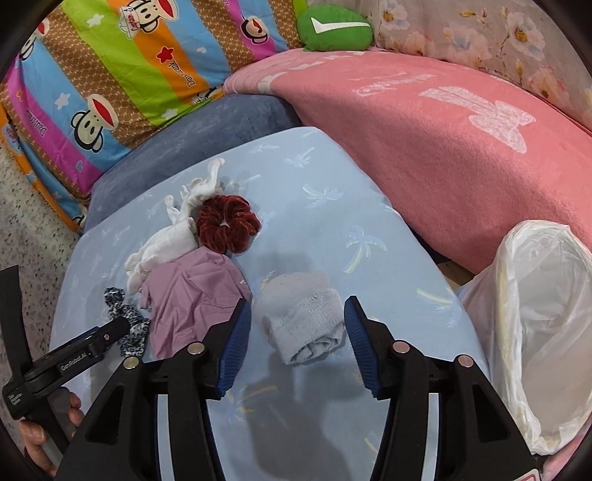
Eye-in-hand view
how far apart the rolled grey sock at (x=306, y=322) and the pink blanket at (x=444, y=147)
30.6cm
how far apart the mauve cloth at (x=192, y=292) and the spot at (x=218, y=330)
11.1cm
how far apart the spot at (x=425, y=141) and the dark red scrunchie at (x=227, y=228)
30.3cm
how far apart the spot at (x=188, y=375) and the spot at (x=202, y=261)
15.8cm
